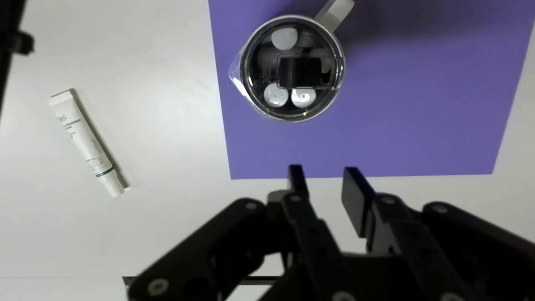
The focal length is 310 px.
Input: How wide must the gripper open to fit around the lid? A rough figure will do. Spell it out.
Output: eighty-four millimetres
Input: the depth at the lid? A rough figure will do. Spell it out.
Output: two hundred forty-eight millimetres
